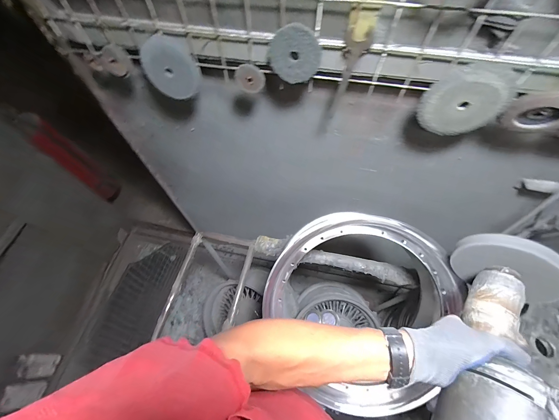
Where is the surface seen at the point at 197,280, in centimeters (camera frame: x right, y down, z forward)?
(-46.9, 40.3, 134.1)

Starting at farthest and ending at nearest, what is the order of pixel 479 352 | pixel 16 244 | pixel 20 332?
pixel 20 332 > pixel 16 244 > pixel 479 352

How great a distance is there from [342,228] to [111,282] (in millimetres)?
1424

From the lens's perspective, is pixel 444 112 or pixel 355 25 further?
pixel 444 112

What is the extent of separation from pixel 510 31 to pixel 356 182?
0.525m

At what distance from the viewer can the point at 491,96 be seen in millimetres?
384

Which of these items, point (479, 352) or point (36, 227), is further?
point (36, 227)

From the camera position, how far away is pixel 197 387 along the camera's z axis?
7.68 inches

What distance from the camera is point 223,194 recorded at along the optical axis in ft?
3.031

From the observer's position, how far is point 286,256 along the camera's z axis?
0.522m

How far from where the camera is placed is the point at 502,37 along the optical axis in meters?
0.333

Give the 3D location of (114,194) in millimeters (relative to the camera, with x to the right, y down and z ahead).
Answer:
(-985, -91, 1403)

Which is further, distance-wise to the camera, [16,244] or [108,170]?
[108,170]

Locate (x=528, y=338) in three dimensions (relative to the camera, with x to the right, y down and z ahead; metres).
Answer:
(0.722, 0.374, 0.682)

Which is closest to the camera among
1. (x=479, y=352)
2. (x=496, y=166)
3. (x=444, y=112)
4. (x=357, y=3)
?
(x=479, y=352)

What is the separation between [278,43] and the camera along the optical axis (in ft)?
1.249

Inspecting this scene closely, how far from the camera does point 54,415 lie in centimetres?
13.9

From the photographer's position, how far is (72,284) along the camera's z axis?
1.287 m

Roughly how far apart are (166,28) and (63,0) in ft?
0.598

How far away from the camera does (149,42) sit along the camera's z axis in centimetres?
41.2

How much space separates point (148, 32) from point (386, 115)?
481 mm

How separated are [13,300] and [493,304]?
1.700 m

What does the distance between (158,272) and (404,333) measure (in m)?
1.354
